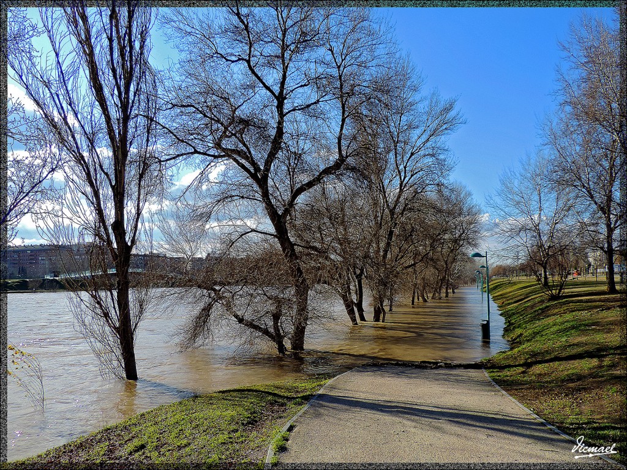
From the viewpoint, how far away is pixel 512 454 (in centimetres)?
517

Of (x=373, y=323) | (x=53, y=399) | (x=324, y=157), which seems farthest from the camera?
(x=373, y=323)

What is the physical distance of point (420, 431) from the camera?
6.07m

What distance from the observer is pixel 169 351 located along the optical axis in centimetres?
1823

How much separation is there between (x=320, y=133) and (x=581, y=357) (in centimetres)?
1093

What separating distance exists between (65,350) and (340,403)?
684 inches

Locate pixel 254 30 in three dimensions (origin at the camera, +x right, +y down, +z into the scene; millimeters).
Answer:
(-1839, -6355, 13180)

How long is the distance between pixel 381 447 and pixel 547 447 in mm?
2063

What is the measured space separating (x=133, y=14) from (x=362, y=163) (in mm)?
8354

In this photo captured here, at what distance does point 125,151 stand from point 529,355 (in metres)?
12.1

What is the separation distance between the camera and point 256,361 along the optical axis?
14586mm

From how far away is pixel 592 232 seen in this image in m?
14.2

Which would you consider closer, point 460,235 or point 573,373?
point 573,373

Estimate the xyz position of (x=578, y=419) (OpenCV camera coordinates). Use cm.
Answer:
(405, 282, 646)

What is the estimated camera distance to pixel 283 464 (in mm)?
4957

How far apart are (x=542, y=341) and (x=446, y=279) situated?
37.0 meters

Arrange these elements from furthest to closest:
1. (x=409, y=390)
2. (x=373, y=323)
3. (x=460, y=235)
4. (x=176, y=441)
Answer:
(x=460, y=235) > (x=373, y=323) > (x=409, y=390) > (x=176, y=441)

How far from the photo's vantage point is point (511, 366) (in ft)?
38.3

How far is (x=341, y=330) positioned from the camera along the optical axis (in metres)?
22.1

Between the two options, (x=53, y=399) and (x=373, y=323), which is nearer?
(x=53, y=399)

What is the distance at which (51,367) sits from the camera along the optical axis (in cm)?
1619

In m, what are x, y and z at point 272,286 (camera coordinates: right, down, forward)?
(-1.24, 1.58, 12.91)
